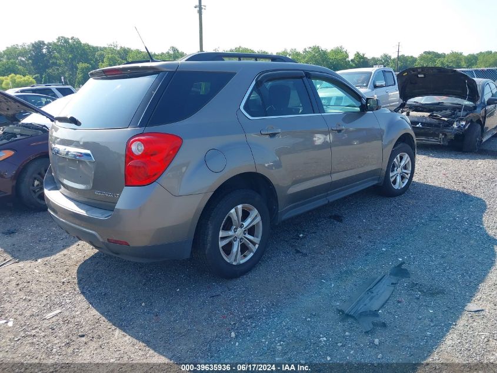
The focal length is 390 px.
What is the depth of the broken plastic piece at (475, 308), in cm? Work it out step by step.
Edges: (464, 307), (484, 309)
Physical size ≈ 15.1 cm
Size in pixels = √((484 - 464)² + (309 - 307)²) = 20 px
Depth = focal length · physical size / size in pixels = 390 · 15.1 / 20 = 294.4 cm
